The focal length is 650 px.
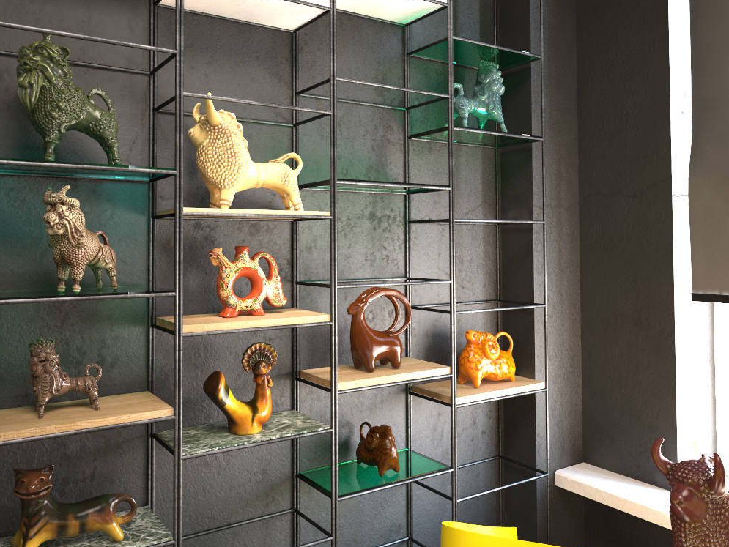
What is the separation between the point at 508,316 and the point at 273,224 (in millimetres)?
1170

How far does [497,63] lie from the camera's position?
267 cm

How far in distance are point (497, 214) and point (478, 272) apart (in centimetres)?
27

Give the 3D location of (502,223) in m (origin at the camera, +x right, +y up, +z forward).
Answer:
(0.60, 0.22, 2.80)

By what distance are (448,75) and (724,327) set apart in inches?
59.7

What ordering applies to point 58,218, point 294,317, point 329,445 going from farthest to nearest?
point 329,445 → point 294,317 → point 58,218

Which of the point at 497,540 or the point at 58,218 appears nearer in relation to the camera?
the point at 497,540

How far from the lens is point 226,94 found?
6.99 feet

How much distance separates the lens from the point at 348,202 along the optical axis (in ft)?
7.91

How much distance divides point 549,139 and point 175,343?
5.87ft

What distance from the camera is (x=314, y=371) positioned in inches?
90.3

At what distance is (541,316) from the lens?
2.74 metres

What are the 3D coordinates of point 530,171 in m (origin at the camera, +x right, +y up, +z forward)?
(0.70, 0.43, 2.70)

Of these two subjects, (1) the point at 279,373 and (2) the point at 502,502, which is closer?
(1) the point at 279,373

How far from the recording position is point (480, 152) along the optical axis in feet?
9.10

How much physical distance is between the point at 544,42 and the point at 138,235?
1.86 meters

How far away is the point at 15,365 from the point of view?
1828 mm

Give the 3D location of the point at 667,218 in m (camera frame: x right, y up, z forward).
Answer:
(1.18, 0.21, 2.51)

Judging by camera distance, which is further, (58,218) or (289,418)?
(289,418)

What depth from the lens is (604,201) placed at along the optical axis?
2750mm

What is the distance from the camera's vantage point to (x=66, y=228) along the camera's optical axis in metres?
1.66

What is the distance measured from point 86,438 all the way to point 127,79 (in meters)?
1.08

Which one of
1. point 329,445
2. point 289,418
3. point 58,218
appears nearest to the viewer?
point 58,218
